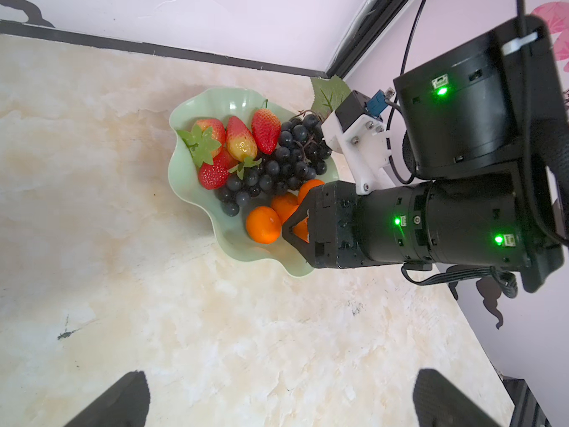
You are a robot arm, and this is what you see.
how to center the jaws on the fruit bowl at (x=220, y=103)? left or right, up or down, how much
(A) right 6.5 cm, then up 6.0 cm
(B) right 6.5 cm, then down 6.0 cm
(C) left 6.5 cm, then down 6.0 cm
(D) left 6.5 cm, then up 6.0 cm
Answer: D
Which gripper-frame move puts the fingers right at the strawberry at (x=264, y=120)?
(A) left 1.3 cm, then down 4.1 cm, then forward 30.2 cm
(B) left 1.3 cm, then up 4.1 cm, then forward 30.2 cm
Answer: B
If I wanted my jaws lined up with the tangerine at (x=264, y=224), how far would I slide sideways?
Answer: Left 1.3 cm
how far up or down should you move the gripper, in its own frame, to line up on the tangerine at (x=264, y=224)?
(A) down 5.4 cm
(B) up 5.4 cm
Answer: A
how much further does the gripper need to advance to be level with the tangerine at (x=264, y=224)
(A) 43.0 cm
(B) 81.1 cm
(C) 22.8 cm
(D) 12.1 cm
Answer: C
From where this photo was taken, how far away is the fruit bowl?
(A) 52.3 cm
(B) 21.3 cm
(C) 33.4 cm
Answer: C
